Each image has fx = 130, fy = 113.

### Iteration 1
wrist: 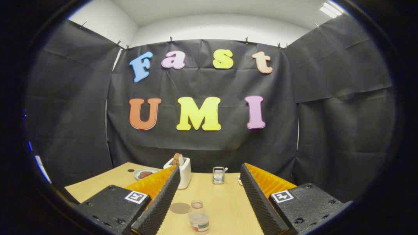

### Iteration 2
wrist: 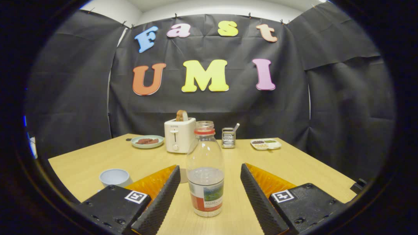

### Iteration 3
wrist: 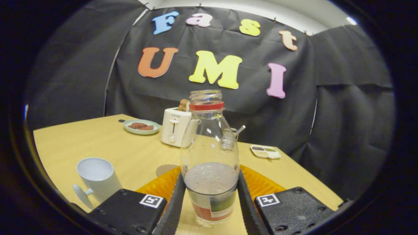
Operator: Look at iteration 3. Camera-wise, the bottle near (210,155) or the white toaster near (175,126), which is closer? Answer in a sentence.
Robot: Weighing the bottle near (210,155) against the white toaster near (175,126) for camera distance, the nearer is the bottle.
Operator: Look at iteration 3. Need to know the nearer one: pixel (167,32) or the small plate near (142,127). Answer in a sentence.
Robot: Pixel (167,32) and the small plate near (142,127) differ in depth, and the closer of them is the small plate near (142,127).
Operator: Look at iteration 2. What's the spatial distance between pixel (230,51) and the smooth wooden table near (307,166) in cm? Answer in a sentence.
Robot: The distance separating pixel (230,51) and the smooth wooden table near (307,166) is roughly 101.0 centimetres.
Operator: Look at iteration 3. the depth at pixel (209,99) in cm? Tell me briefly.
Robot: The z-distance from the camera to pixel (209,99) is 10.1 centimetres.
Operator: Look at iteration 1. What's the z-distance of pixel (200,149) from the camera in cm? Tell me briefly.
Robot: The camera sees pixel (200,149) at a depth of 94.1 centimetres.
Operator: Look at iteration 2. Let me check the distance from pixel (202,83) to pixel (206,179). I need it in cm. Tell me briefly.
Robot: The Euclidean distance from pixel (202,83) to pixel (206,179) measures 82.9 centimetres.
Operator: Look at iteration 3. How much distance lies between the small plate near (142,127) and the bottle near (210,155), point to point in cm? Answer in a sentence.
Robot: The estimated distance from the bottle near (210,155) to the small plate near (142,127) is 62.2 centimetres.
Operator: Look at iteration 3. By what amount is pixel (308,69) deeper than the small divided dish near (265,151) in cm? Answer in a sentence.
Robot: The distance from the camera to pixel (308,69) exceeds that to the small divided dish near (265,151) by 22.1 centimetres.
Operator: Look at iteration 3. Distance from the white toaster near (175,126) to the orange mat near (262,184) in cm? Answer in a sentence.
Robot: The distance from the orange mat near (262,184) to the white toaster near (175,126) is 44.3 centimetres.
